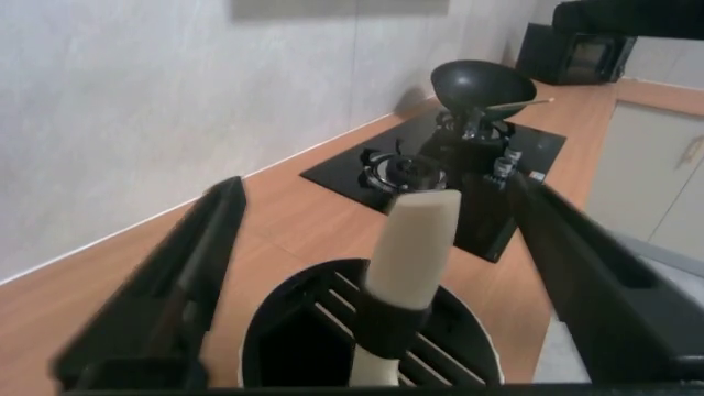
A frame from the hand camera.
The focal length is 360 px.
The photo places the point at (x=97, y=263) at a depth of 47.7 centimetres.
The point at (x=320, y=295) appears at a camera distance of 22.4 centimetres.
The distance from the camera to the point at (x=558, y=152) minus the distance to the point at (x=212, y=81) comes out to 32.6 centimetres.
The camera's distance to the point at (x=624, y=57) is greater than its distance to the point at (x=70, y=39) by 107.7 centimetres.
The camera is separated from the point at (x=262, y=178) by 73.1 centimetres.
